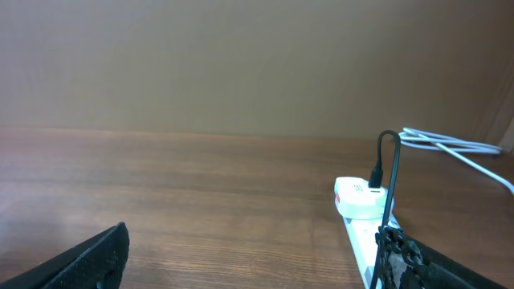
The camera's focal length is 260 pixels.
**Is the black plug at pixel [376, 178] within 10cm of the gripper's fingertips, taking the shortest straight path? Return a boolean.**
False

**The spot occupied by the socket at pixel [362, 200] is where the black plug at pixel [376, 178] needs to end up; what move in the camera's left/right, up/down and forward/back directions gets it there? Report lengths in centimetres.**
2.2cm left, 2.7cm down, 1.0cm back

